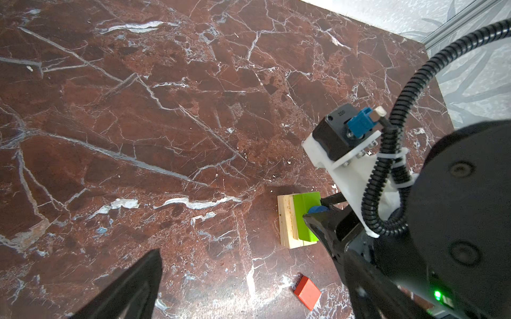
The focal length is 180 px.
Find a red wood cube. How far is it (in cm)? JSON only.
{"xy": [307, 293], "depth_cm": 27.8}
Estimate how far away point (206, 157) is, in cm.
29.3
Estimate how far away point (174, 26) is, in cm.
33.3
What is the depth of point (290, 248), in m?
0.272
